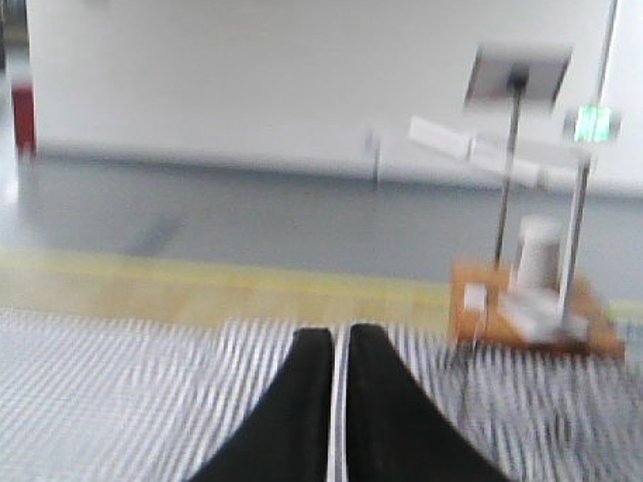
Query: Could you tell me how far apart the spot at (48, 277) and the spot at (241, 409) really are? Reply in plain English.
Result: A string stretched from the spot at (48, 277) to the spot at (241, 409) would measure 2.17 m.
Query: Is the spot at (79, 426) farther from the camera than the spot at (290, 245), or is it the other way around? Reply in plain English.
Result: Depth comparison of the spot at (79, 426) and the spot at (290, 245): the farther is the spot at (290, 245).
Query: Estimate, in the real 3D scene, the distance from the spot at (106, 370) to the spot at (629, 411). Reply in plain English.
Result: From the spot at (106, 370) to the spot at (629, 411) it is 1.03 m.
